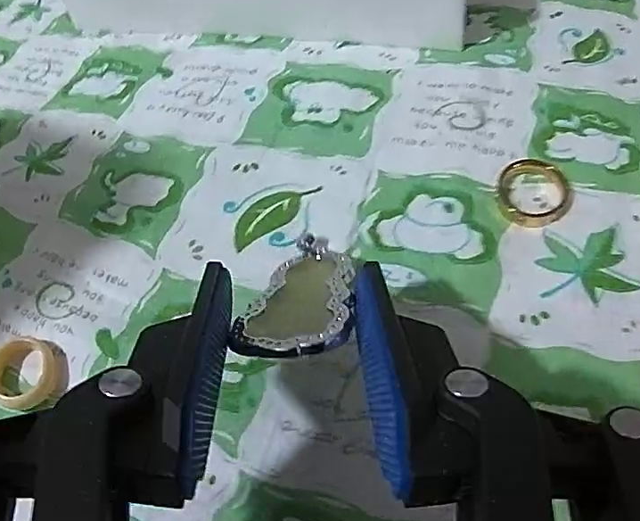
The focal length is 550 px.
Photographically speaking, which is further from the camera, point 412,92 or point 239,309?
point 412,92

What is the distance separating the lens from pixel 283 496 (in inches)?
4.68

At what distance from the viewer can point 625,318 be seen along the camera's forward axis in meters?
0.128

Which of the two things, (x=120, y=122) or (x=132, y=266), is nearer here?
(x=132, y=266)

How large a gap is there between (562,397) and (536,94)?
0.343 ft

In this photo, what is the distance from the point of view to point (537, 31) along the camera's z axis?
0.190 m

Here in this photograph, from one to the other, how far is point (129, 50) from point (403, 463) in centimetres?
21.1

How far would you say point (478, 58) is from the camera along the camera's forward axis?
7.33 inches

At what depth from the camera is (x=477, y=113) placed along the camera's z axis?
0.172 metres

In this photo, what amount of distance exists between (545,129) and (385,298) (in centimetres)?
9.8

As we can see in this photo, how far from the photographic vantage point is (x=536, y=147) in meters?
0.161

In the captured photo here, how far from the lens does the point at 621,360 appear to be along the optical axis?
12.3 cm

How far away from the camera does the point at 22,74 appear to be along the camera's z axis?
21.9 centimetres

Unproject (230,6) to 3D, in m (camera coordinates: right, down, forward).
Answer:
(-0.036, -0.101, 0.201)

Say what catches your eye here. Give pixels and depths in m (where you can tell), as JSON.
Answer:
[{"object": "cream ring", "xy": [26, 371]}, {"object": "gourd-shaped pendant", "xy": [300, 302], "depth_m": 0.128}, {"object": "gold ring", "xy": [534, 191]}]

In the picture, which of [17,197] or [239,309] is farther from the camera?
[17,197]

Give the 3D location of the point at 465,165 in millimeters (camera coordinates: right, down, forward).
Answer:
(45, -28, 162)
